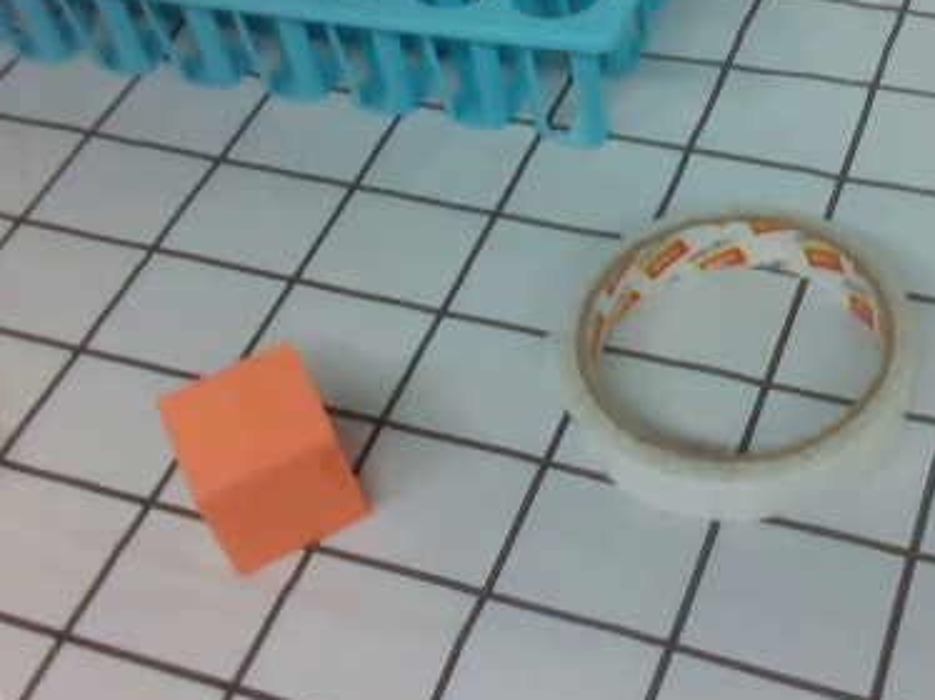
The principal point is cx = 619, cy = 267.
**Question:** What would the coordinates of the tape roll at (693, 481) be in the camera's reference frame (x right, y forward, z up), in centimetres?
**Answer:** (1.8, 37.0, -5.2)

